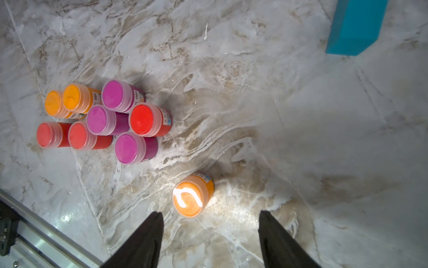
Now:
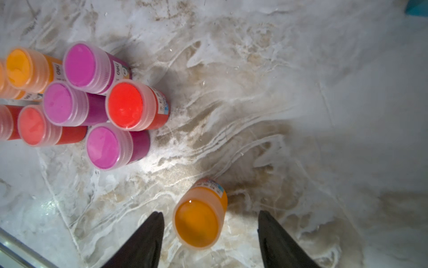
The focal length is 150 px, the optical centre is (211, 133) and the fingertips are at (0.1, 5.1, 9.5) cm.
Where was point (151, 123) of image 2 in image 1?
[158, 131]
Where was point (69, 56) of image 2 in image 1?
[105, 88]
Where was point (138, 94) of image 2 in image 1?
[150, 112]
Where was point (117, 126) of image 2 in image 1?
[136, 133]
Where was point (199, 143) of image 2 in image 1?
[193, 145]
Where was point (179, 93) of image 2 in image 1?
[178, 109]
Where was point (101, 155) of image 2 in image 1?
[125, 154]
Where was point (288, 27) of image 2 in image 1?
[251, 63]
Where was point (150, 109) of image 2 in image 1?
[157, 122]
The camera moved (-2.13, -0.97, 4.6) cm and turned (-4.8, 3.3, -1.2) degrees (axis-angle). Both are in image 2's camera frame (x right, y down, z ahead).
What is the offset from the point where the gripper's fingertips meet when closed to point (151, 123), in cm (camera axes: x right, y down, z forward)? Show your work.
Same point in image 1: (158, 131)
Lens distortion: small
With the camera's turn undone = (158, 131) rotated by (4.8, -3.3, 1.2) degrees = (148, 117)
Parallax in y = 117 - 123 = -6 px, too small to triangulate
Depth ≈ 11.4 cm
Right of the camera = (x - centre x) · depth / focal length = (151 - 211) · 11.4 / 150 = -4.6 cm
Down from the camera = (y - centre y) · depth / focal length = (123 - 133) · 11.4 / 150 = -0.8 cm
Offset = (right, down, depth) - fingertips = (-4.6, -0.8, 11.4) - (0.1, 5.1, 9.5) = (-4.7, -5.9, 1.9) cm
If I closed now, would that point be between the fingertips? no
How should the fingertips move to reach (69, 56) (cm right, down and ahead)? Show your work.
Same point in image 1: (105, 88)
Lens distortion: small
With the camera's turn undone = (105, 88) rotated by (4.8, -3.3, 1.2) degrees = (89, 69)
Parallax in x = 89 - 69 = 20 px
Pixels from centre = 89 - 211 = -122 px
Depth = (focal length · move right - pixels from centre · move ahead) / parallax = (150 · (-2.13) - (-122) · 4.6) / 20 = (-319.5 - (-561.2)) / 20 = 241.7 / 20 = 12.1 cm
Right of the camera ≈ -11.5 cm
Down from the camera ≈ -5.8 cm
Offset = (right, down, depth) - fingertips = (-11.5, -5.8, 12.1) - (0.1, 5.1, 9.5) = (-11.6, -10.9, 2.6) cm
If I closed now, would that point be between the fingertips? no
